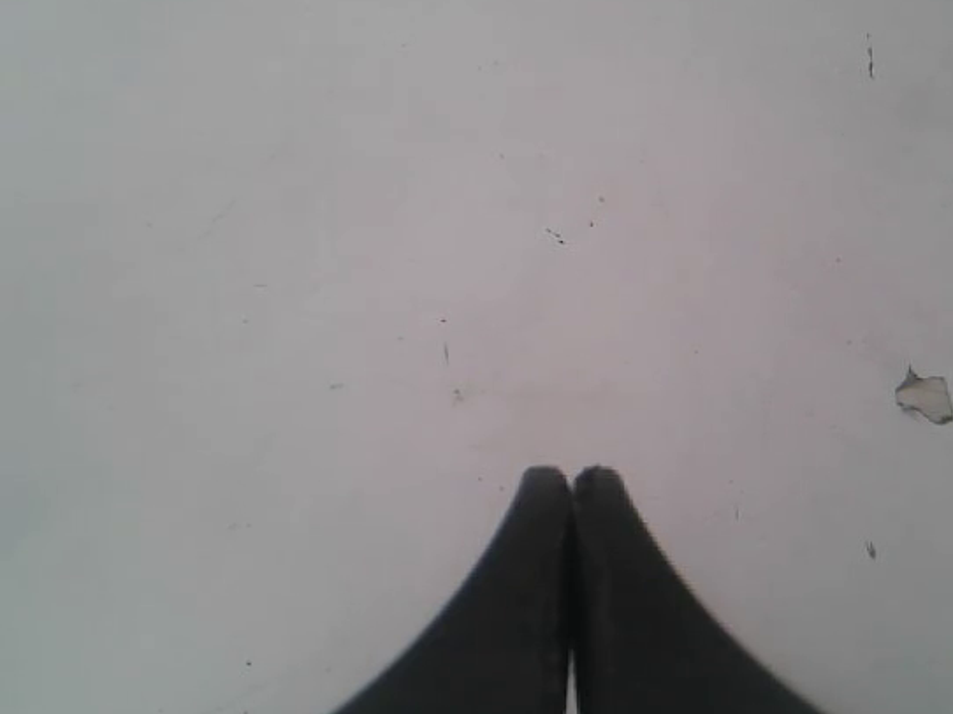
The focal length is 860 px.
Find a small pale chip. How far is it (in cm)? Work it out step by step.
Position in the image: (923, 394)
Endpoints: (899, 384), (952, 406)
Apparent span = √((952 - 899)² + (406 - 384)²) = 57 px
Physical span ≈ 2.0 cm
Depth = focal length × physical span / apparent span = 860 × 2.0 / 57 = 30.2 cm
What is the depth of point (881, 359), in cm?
31.5
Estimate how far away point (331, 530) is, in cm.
23.3
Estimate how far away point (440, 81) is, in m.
0.370
